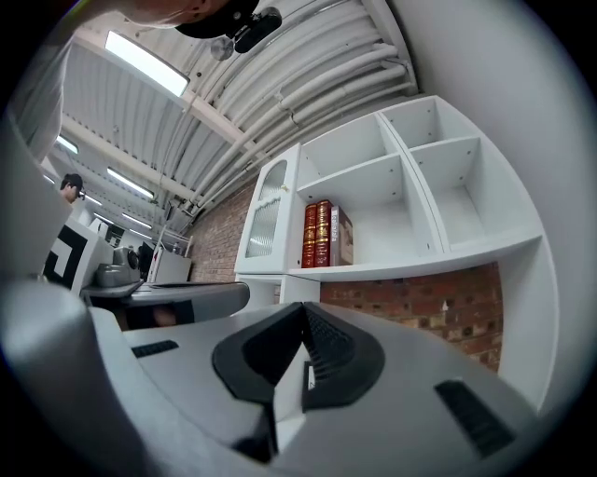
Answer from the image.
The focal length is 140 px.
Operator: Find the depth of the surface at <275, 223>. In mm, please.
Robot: 557 millimeters.
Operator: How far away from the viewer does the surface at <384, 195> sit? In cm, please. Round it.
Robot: 50 centimeters.
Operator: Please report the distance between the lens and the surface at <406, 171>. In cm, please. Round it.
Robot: 33 centimeters.
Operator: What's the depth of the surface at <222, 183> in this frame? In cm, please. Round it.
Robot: 186 centimeters.
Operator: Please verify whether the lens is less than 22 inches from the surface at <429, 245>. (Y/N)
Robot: Y.
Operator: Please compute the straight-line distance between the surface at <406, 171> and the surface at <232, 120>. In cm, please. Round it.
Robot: 194 centimeters.
